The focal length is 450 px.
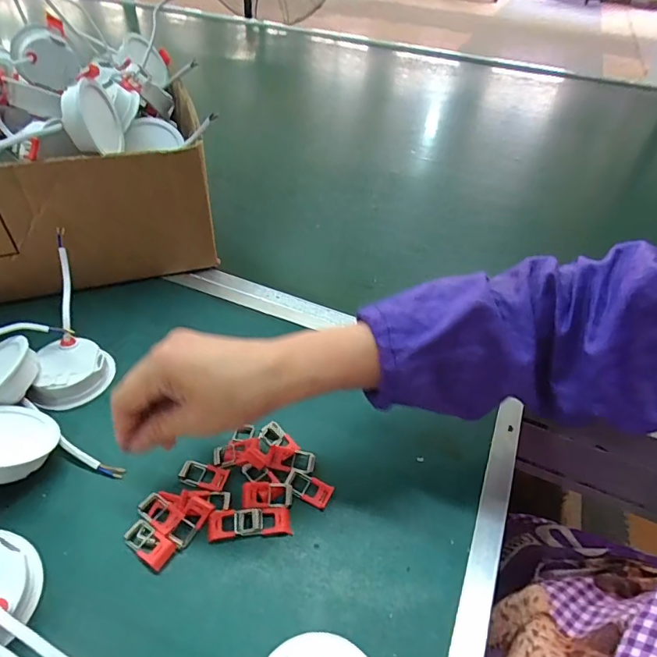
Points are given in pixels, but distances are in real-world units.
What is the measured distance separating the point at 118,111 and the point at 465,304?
0.395 metres

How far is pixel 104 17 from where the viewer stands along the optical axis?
1770mm

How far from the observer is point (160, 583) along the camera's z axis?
29.7cm

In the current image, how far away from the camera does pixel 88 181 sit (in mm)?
422

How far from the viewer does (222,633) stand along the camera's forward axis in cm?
28.0

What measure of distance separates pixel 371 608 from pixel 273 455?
12.7 cm

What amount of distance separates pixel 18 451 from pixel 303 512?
0.692ft

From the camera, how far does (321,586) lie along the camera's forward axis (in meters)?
0.304

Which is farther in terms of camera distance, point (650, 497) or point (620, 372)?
point (650, 497)

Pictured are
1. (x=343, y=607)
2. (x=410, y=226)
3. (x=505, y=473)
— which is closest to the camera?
(x=343, y=607)

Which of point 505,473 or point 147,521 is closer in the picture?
point 147,521

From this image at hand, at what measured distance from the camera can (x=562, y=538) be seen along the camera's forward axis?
432 millimetres

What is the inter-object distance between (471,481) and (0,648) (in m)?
0.319

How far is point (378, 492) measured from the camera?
357 millimetres

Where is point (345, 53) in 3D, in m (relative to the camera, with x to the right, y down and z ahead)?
(0.052, -0.855, 1.413)

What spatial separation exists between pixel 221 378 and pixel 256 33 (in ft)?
6.236

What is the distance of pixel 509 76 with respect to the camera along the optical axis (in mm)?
1318

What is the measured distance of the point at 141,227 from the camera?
487 mm

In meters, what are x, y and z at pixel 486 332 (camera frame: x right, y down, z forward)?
(0.100, 0.003, 0.287)

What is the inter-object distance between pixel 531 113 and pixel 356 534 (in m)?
1.184

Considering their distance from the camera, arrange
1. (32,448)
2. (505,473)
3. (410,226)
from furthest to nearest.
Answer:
(410,226) > (505,473) > (32,448)

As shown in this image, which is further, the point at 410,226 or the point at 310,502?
the point at 410,226

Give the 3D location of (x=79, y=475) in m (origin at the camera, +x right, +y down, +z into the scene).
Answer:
(-0.191, 0.113, 0.348)
